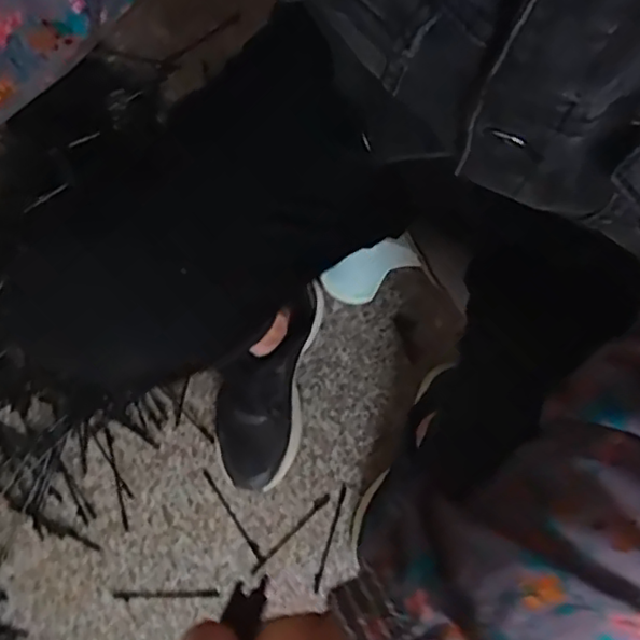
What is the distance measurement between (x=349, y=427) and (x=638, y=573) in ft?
1.68

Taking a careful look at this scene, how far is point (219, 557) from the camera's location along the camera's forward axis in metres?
0.72

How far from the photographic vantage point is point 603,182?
0.802 ft

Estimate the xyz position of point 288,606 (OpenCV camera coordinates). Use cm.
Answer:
(-3.4, 31.0, 70.6)

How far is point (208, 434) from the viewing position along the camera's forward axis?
0.75 m

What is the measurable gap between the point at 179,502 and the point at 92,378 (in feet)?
0.58

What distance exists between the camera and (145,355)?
0.77 metres

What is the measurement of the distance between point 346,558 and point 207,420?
0.22 metres

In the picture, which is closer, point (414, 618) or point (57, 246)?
point (414, 618)

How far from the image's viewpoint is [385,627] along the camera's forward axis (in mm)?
252

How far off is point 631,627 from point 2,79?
1.250 ft

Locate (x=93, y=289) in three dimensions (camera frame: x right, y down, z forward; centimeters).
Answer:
(-26.9, -3.6, 77.3)

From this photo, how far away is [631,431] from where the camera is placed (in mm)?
262

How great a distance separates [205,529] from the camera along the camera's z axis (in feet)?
2.39

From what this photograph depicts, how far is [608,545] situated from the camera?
0.25m

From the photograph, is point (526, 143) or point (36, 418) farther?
point (36, 418)

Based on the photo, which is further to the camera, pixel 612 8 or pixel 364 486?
pixel 364 486

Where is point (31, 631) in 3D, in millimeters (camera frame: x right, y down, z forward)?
(-311, 337, 704)

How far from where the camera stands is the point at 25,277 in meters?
0.75

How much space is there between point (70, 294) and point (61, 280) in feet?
0.06

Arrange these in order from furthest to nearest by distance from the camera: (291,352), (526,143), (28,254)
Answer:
(28,254), (291,352), (526,143)

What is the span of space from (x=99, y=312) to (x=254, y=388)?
0.746ft

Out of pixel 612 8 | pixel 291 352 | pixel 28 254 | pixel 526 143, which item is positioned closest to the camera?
pixel 612 8
